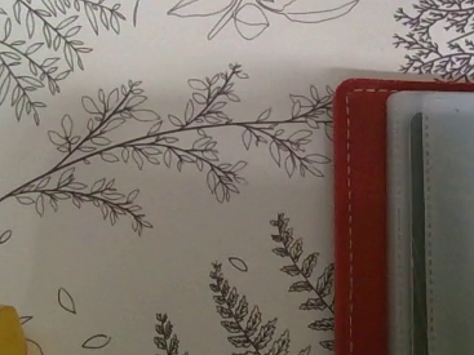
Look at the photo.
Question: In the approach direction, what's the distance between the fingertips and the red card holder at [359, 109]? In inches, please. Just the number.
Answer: 2.0

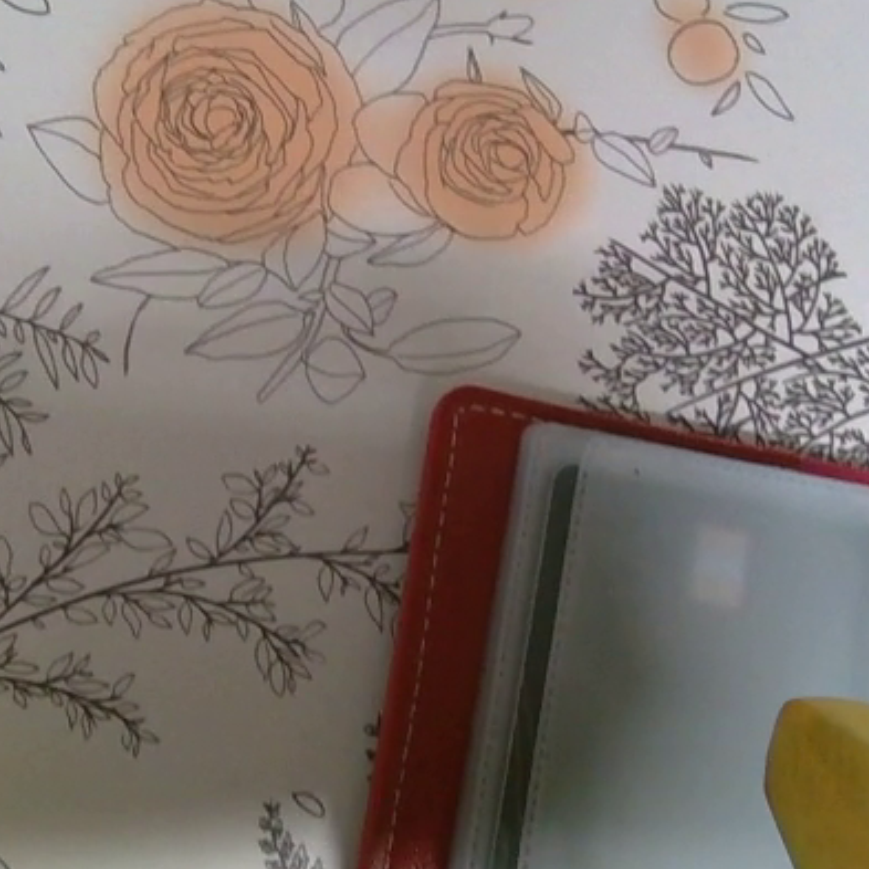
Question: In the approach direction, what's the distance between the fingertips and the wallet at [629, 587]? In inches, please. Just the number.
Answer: 1.5

